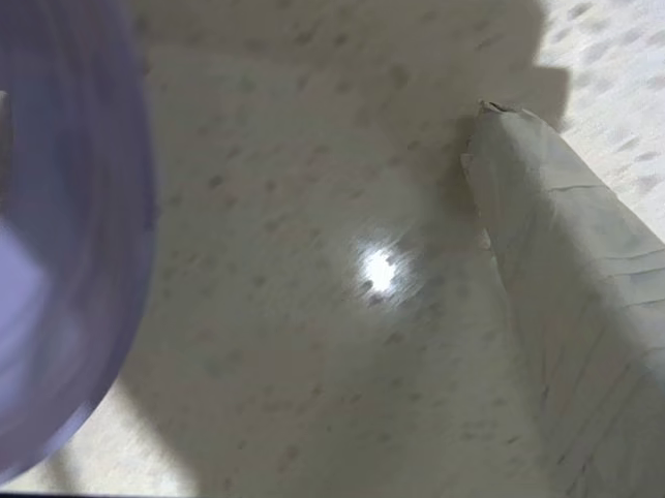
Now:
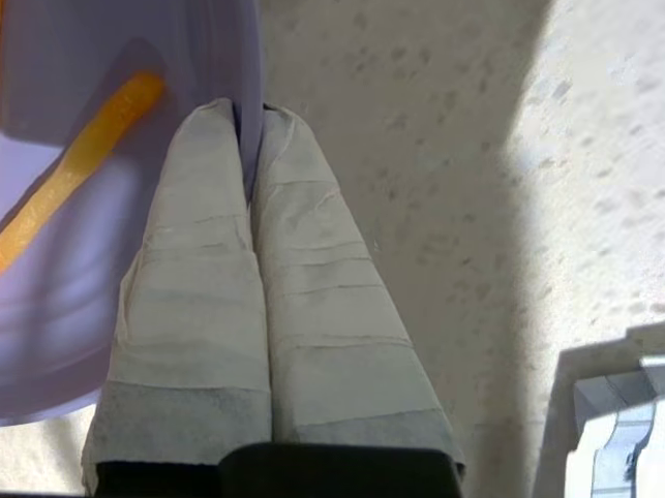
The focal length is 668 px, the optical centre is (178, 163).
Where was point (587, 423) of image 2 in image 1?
out of view
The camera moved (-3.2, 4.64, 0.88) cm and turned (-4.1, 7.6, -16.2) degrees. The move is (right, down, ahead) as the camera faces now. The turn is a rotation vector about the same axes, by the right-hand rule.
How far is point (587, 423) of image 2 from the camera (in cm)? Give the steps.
Match in image 1: out of view, so can't triangulate
Estimated depth: about 16.4 cm
